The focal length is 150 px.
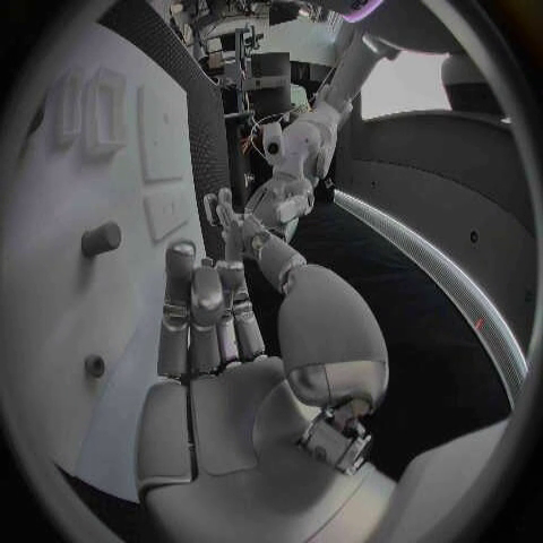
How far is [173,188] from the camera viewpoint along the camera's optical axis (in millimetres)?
213

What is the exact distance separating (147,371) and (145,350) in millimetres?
22

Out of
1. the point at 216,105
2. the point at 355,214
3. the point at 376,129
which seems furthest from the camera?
the point at 355,214

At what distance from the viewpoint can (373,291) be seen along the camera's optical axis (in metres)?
1.069

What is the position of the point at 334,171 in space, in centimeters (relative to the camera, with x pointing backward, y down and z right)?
(-261.7, -160.0, 133.5)

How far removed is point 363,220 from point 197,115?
238.3cm

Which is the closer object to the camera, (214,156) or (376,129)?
(214,156)

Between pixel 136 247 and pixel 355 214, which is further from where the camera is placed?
pixel 355 214

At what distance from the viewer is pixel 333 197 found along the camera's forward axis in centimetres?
290.2

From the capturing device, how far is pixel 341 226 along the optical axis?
77.72 inches

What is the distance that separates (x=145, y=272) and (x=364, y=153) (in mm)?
2445

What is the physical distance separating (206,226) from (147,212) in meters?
0.236

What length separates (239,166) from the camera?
1364mm

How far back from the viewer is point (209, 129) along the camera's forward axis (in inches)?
14.84

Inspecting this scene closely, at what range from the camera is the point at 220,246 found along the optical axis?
50.7 cm

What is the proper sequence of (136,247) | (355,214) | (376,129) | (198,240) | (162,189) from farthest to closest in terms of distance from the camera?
(355,214)
(376,129)
(198,240)
(162,189)
(136,247)

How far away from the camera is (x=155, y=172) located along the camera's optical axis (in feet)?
0.522

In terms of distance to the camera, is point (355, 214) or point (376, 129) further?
point (355, 214)

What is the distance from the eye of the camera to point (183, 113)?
0.211 m

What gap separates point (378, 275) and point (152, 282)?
1547mm

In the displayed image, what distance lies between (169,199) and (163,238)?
0.051 m

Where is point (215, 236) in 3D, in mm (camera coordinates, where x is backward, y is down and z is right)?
(-461, -88, -163)

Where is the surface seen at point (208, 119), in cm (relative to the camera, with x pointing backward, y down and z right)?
(-35.9, -37.5, -18.0)
